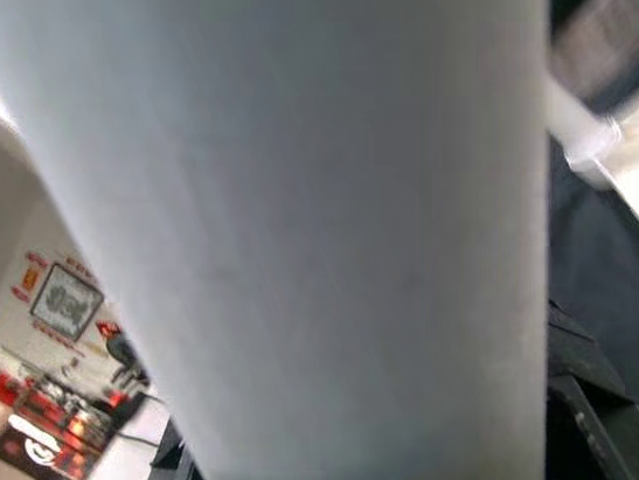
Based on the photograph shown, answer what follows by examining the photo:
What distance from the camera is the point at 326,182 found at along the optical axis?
0.04 m

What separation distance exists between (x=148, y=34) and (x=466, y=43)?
0.03 m

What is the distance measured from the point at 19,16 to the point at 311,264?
3.5cm

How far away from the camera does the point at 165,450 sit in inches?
2.79

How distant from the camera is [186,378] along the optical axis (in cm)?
5.8

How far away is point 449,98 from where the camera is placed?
0.146 feet

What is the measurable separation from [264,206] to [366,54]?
0.02 meters

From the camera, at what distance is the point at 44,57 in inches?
1.68

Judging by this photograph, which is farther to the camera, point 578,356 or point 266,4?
point 578,356

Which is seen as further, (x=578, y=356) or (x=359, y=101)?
(x=578, y=356)

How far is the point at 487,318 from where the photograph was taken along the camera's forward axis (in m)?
0.06

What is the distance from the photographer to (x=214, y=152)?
0.04m

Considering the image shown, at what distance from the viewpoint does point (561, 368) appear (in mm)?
66

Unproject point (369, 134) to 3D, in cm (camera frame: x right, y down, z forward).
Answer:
(0.5, -1.0, 4.4)

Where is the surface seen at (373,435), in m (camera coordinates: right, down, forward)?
(0.006, 0.023, 0.057)

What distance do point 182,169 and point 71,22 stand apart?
16mm

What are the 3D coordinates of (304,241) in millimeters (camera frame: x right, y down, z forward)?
(-1, 0, 47)

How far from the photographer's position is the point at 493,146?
4.9 cm

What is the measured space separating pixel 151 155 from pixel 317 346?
0.086ft

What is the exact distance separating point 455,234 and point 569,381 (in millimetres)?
31
